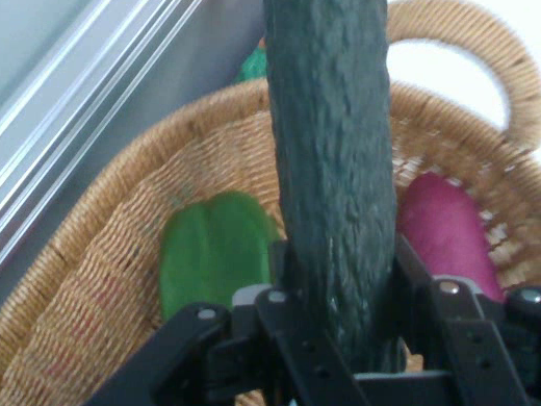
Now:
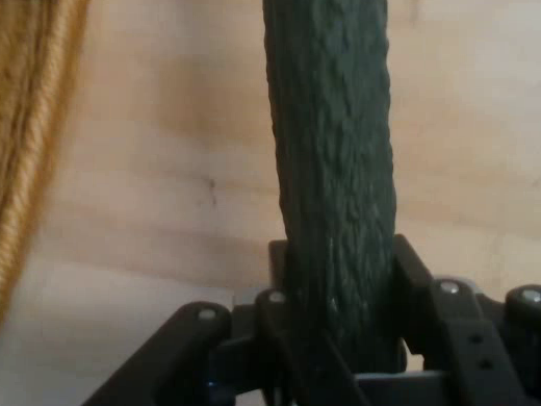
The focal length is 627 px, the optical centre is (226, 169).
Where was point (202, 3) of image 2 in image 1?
out of view
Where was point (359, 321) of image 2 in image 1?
moved
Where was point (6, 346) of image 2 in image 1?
out of view
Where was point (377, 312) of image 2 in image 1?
moved
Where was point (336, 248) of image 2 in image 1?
moved
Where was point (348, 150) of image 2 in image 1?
moved
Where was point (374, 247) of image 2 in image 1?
moved
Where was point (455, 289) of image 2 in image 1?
on the gripper
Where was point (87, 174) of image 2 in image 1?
out of view
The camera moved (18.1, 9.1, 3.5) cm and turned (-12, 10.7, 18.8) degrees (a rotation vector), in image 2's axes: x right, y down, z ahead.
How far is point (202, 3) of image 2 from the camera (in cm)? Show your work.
Match in image 1: out of view, so can't triangulate
Depth by eye ≈ 32.6 cm
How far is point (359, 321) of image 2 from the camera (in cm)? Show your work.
Match in image 1: it moved, so can't triangulate
Depth by eye ≈ 15.2 cm
